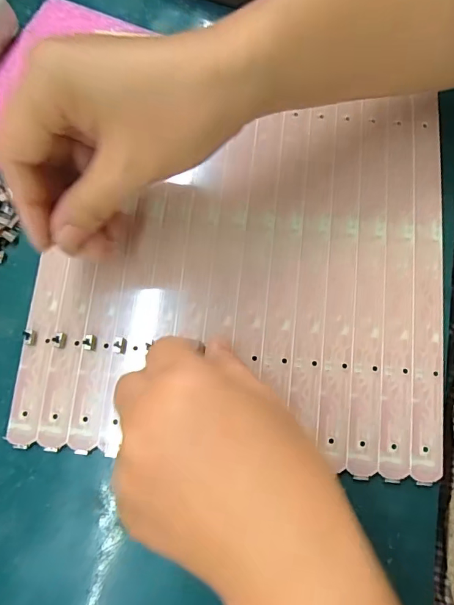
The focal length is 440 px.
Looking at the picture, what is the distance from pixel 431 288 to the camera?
0.253 m

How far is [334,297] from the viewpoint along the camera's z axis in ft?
0.843

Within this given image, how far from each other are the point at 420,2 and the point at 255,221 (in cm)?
13.5

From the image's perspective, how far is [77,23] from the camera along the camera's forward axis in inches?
13.87

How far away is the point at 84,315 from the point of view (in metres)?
0.267

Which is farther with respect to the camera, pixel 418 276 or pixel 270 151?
pixel 270 151

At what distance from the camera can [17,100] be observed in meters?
0.199

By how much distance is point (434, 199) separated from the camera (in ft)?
0.892

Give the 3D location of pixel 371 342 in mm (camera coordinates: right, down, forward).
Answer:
(84, 24, 246)

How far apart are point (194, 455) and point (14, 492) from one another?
14.7 cm

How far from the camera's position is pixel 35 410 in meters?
0.254

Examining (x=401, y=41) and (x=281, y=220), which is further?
(x=281, y=220)

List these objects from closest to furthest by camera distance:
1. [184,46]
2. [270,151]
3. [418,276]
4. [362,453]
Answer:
[184,46], [362,453], [418,276], [270,151]

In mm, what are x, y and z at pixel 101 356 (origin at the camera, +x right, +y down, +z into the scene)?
(-71, 33, 260)

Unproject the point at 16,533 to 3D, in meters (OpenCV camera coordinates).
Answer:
(-0.112, 0.125, 0.236)

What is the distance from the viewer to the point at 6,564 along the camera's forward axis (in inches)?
9.09

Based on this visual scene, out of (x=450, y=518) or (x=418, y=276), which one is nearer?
(x=418, y=276)

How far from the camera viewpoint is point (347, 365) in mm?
243

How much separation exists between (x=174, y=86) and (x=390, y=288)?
15.6cm

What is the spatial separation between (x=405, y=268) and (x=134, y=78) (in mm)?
174

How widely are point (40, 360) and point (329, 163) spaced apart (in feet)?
0.698

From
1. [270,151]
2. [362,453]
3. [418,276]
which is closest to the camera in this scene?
[362,453]
